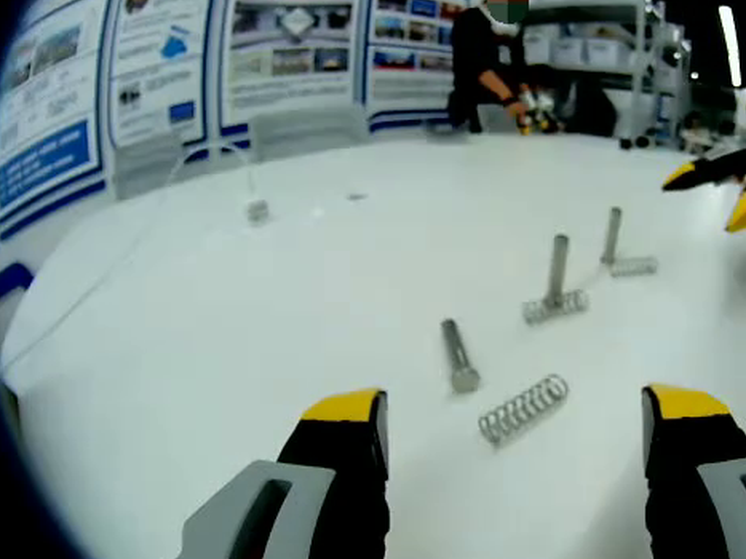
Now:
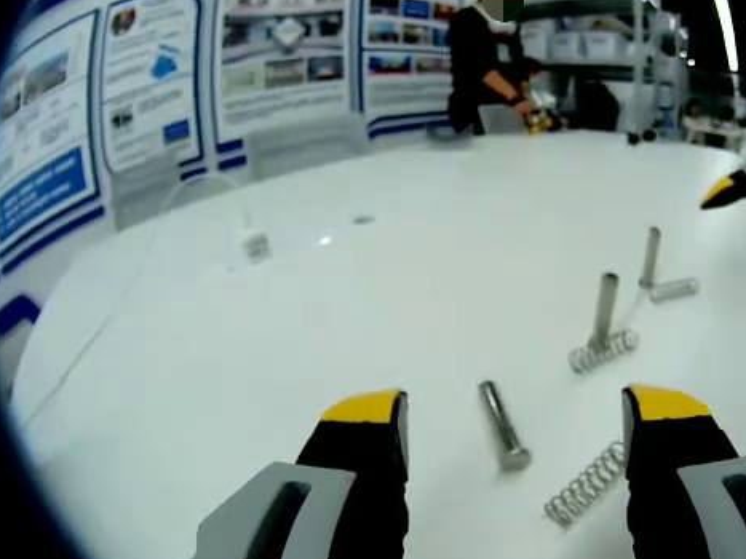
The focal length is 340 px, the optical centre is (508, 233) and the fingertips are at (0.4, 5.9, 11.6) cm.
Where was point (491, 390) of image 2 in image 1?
[451, 326]
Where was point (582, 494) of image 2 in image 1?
[514, 415]
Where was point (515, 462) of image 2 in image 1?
[466, 384]
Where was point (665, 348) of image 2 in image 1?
[618, 315]
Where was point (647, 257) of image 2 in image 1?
[609, 236]
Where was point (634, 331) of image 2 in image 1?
[586, 293]
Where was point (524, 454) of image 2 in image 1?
[473, 374]
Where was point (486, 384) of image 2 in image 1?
[447, 321]
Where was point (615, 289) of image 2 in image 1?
[566, 250]
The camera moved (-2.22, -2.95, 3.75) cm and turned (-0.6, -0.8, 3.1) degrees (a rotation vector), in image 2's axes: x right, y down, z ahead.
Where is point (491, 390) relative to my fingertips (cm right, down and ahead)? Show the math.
Same point in image 1: (451, 326)
Lens distortion: too large to triangulate
Estimated depth: about 18.3 cm
Right of the camera: about -1.0 cm
Down from the camera: about 9.2 cm
From the fingertips = (right, down, depth) - fingertips = (-1.0, 9.2, 18.3) - (0.4, 5.9, 11.6) = (-1.4, 3.3, 6.7) cm
If I closed now, would that point be between the fingertips? no
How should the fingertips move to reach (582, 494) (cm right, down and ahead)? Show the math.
Same point in image 1: (514, 415)
Lens distortion: too large to triangulate
Estimated depth: about 12.5 cm
Right of the camera: about 3.5 cm
Down from the camera: about 12.5 cm
From the fingertips = (right, down, depth) - fingertips = (3.5, 12.5, 12.5) - (0.4, 5.9, 11.6) = (3.1, 6.6, 0.9) cm
If I closed now, would that point be between the fingertips? no
